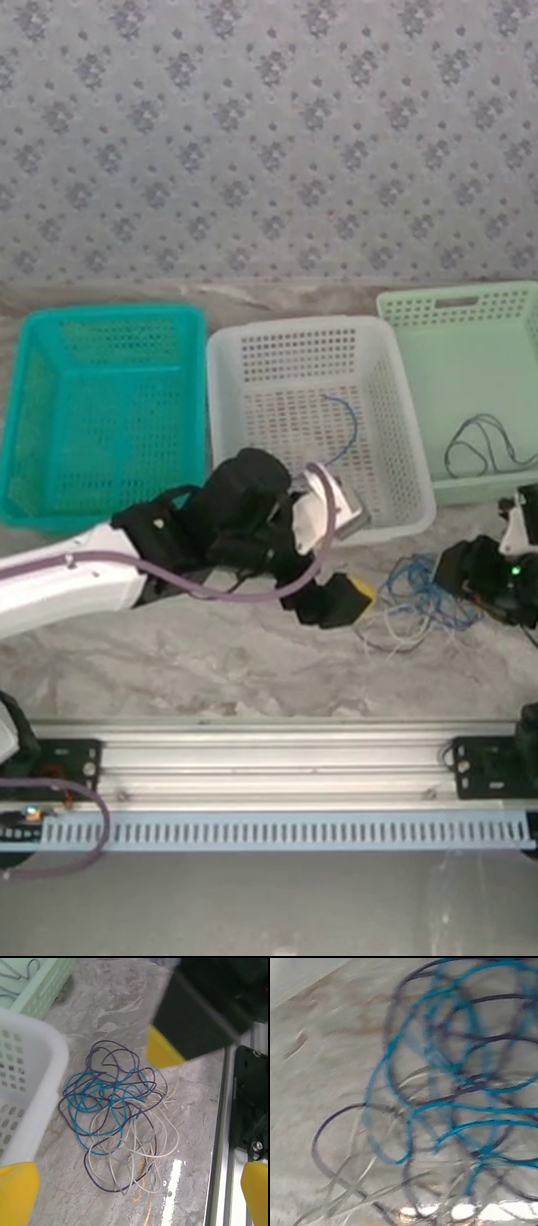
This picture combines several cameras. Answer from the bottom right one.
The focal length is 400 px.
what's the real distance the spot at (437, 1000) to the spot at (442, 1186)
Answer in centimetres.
9.4 cm.
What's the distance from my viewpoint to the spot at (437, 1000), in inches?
7.6 in.
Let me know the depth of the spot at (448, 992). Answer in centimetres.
19.0 cm.
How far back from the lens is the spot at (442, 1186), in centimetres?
20.9 cm.
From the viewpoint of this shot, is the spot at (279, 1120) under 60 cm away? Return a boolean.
True
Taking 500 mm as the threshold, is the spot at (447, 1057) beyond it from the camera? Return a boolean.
False
